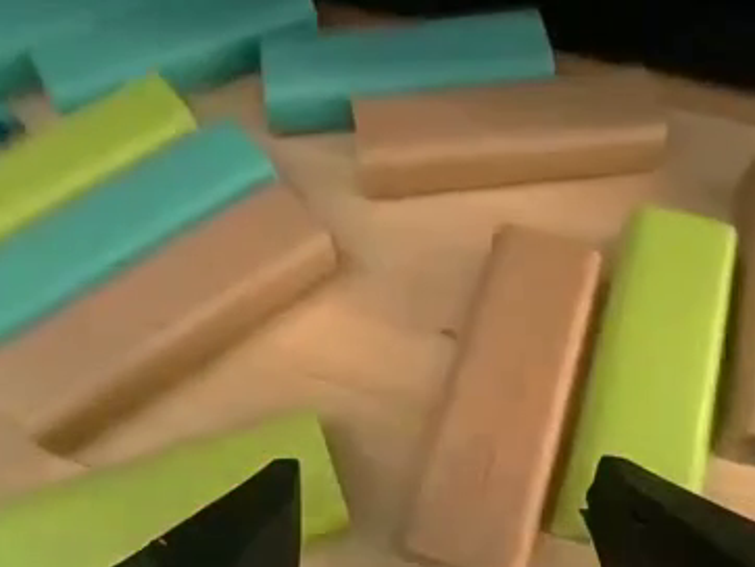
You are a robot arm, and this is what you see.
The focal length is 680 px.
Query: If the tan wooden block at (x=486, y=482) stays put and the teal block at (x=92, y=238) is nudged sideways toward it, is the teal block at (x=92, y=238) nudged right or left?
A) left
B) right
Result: B) right
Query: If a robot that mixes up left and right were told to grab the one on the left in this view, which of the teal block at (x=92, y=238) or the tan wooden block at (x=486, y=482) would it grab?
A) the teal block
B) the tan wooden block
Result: B) the tan wooden block
